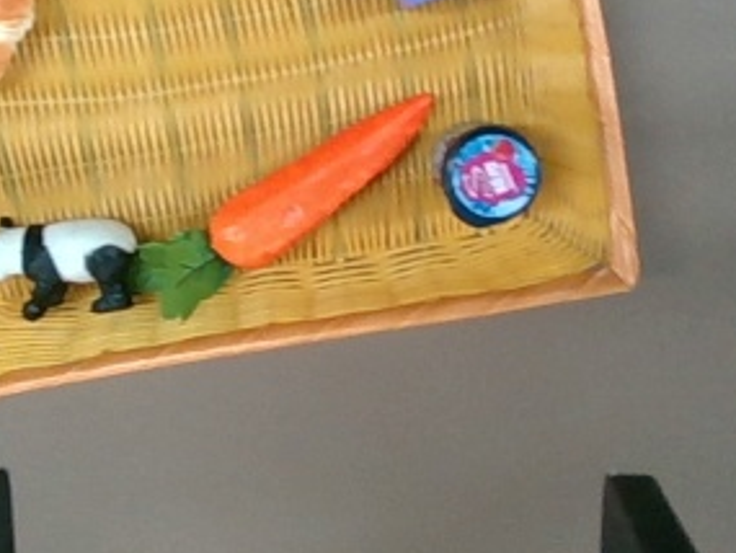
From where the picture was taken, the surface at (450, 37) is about 54.7 cm away.
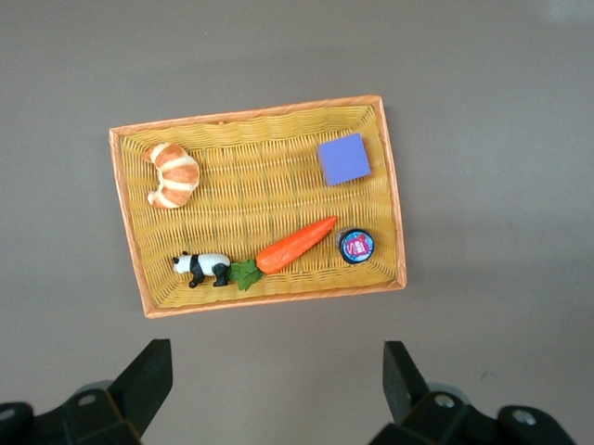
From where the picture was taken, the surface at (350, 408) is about 60.2 cm away.
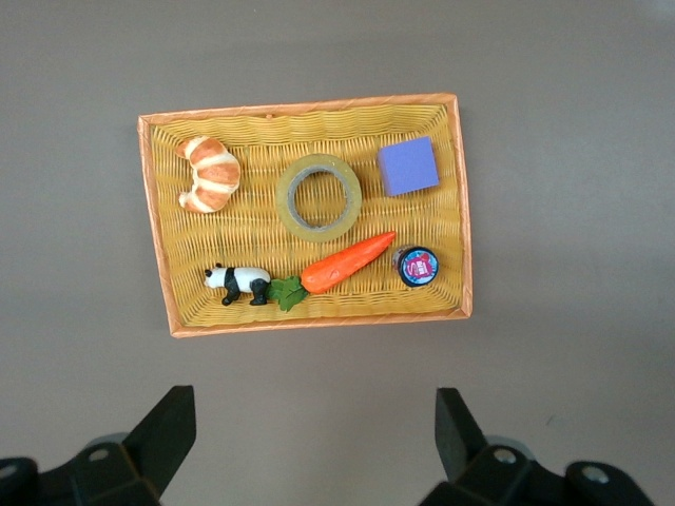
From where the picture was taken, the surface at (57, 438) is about 60.4 cm away.
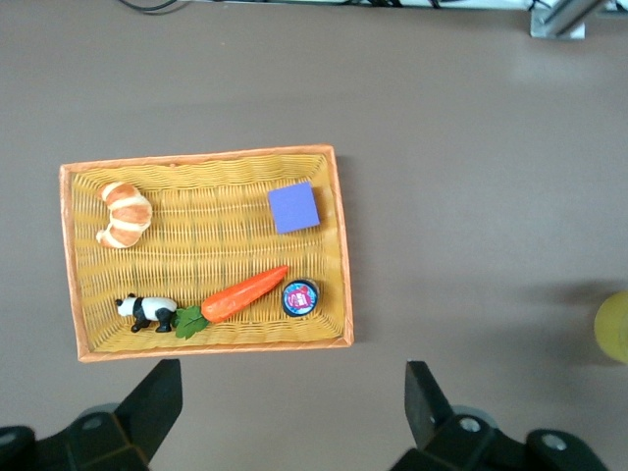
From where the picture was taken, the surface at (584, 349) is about 57.5 cm away.
